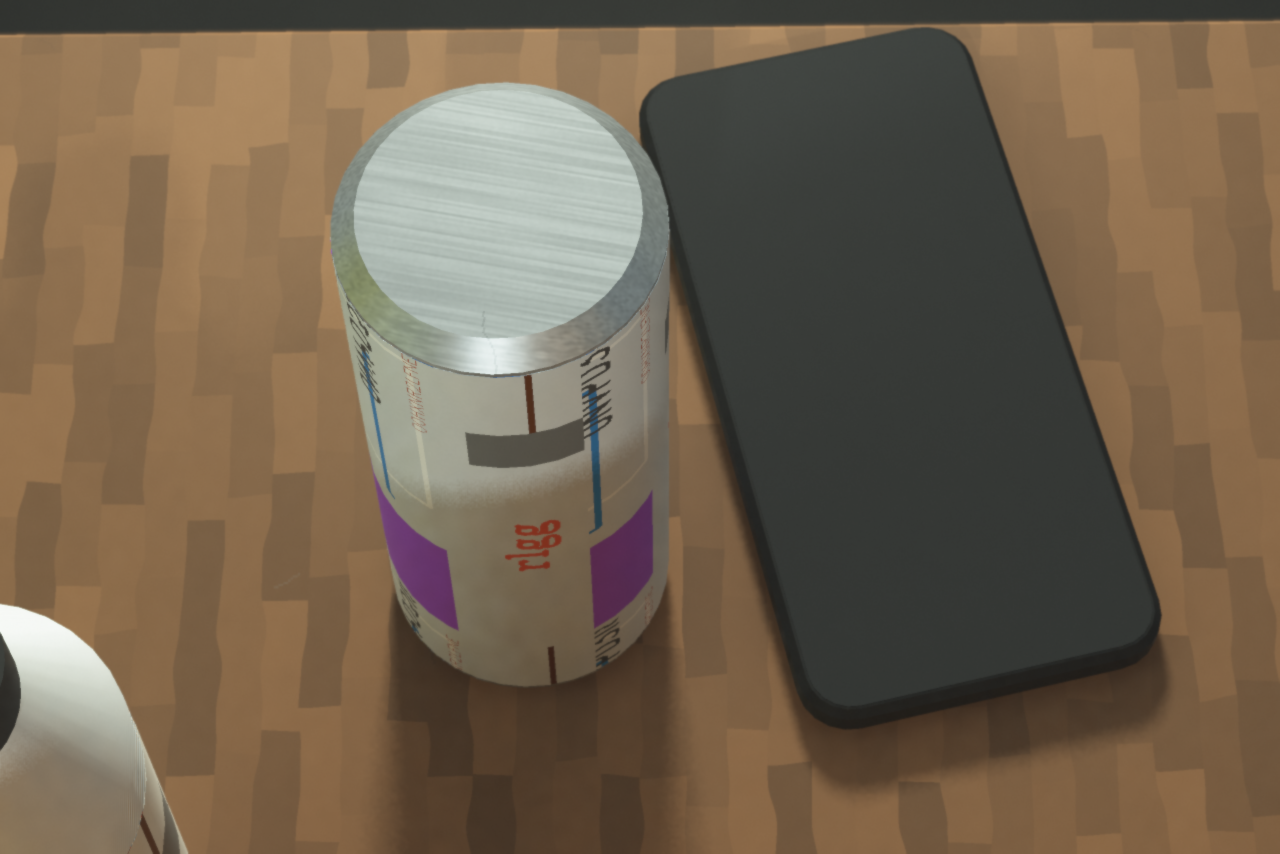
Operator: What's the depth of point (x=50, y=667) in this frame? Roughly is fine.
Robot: Around 483 millimeters
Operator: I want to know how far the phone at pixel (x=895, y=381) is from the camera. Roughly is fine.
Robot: Around 612 millimeters
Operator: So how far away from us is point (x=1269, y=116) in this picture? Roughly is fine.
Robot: Around 650 millimeters
